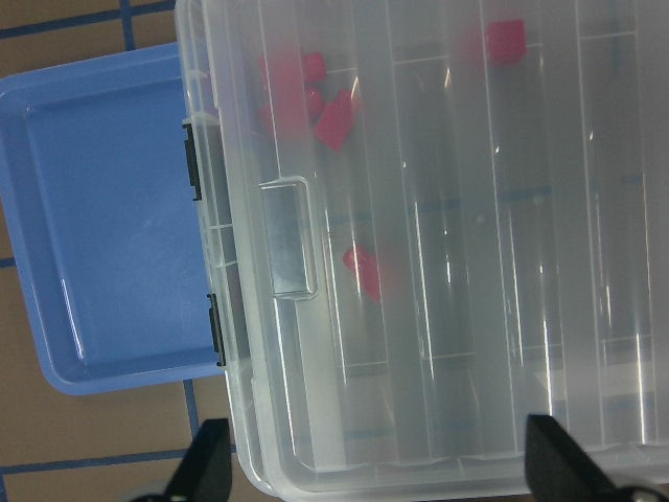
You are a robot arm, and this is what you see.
(1) What is the true 3D distance from pixel x=53, y=486 to pixel x=228, y=355?
Solution: about 389mm
(2) What is the true 3D distance from pixel x=550, y=481 to pixel x=231, y=363?
Solution: about 230mm
(3) What is the true 3D distance from pixel x=197, y=392 to pixel x=154, y=133?
Solution: about 277mm
(4) Give me the range from the camera to pixel x=550, y=481.
Solution: about 128mm
(5) Range to pixel x=228, y=355?
Solution: about 321mm
(6) What is the distance between the camera and pixel x=53, y=486?
Solution: about 546mm
